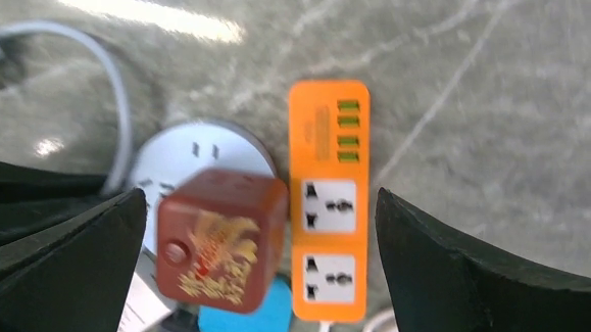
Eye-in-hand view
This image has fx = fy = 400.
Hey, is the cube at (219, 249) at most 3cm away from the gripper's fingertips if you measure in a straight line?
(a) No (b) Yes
a

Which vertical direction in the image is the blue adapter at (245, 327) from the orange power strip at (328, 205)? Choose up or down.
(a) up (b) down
b

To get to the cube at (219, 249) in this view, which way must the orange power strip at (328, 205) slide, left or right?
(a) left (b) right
a

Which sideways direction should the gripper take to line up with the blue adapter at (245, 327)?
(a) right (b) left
b

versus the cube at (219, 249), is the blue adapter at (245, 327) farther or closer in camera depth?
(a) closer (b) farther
b

